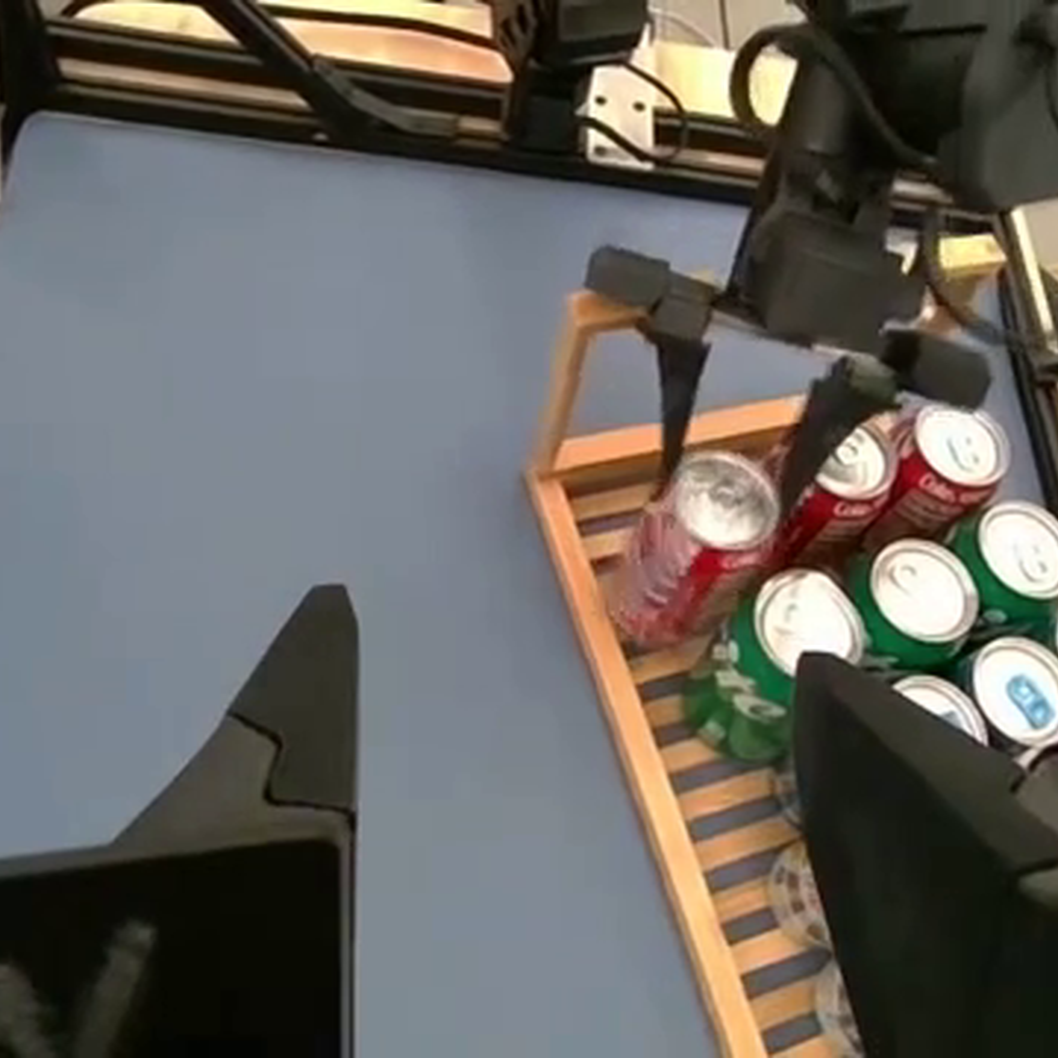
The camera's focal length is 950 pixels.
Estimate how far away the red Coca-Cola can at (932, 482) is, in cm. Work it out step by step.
Actual span: about 4.9 cm
Edge pixels: (896, 472), (986, 499)
Span in pixels = sqrt((986 - 896)^2 + (499 - 472)^2) = 94 px
Depth = focal length * actual span / span in pixels = 950 * 4.9 / 94 = 49.5 cm
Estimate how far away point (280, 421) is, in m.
0.59
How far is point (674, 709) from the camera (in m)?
0.54
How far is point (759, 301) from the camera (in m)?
0.40
